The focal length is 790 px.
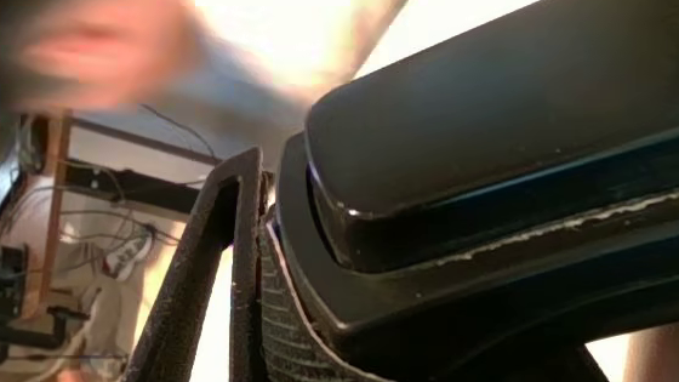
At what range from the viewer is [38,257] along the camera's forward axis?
3.639 ft

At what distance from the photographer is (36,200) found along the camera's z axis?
114.8 cm

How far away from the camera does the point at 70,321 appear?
1.243m

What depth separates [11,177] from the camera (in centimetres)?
121.3
